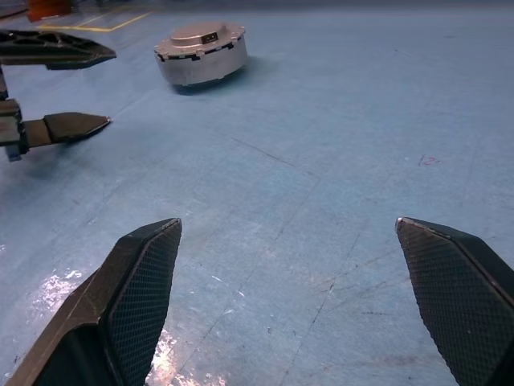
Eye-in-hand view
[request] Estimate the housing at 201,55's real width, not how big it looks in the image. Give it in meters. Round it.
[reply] Approximately 0.09 meters.
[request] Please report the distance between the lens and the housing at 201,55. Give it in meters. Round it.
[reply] Approximately 0.30 meters.
